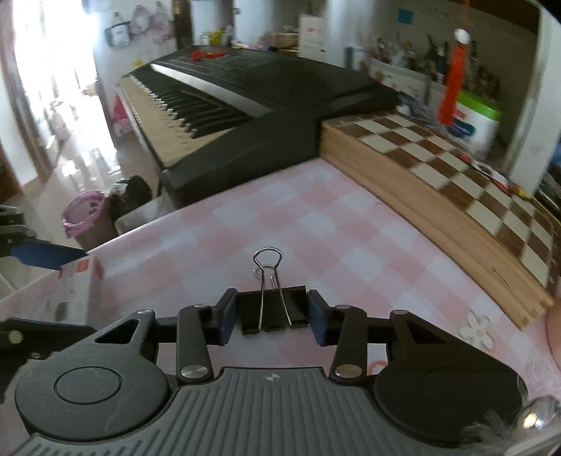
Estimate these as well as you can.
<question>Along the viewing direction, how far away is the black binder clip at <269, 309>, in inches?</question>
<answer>5.5 in, roughly.</answer>
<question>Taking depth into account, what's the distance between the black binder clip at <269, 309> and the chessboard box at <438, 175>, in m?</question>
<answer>Close to 0.185 m.</answer>
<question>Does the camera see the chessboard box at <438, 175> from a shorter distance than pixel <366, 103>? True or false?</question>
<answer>True</answer>
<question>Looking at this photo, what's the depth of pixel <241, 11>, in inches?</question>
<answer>About 22.7 in from the camera.</answer>
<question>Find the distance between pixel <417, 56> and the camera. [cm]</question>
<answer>36.7 cm or so.</answer>
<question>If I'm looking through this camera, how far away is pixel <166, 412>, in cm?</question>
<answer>Roughly 4.2 cm from the viewpoint.</answer>
